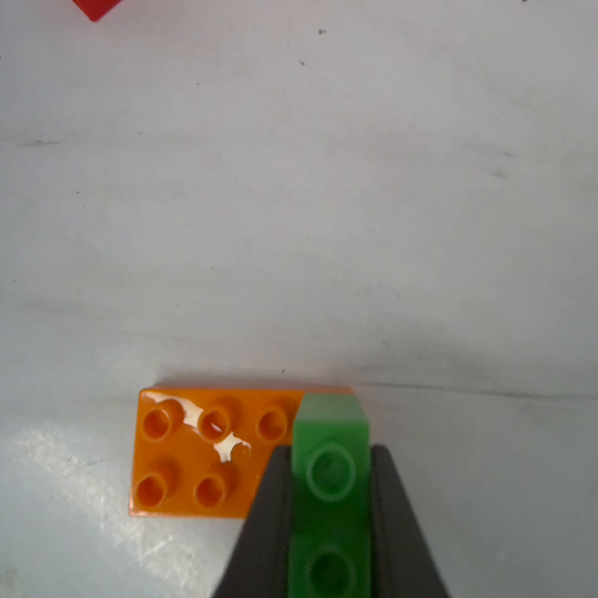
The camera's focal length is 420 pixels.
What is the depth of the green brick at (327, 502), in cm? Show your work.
Physical size ≈ 1.5 cm
Edge pixels: (293, 502), (368, 502)
Apparent size = 368 − 293 = 75 px
Distance from the camera = focal length × physical size / apparent size = 420 × 1.5 / 75 = 8.4 cm
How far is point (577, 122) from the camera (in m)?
0.146
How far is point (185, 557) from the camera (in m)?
0.121
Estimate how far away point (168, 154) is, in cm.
14.4
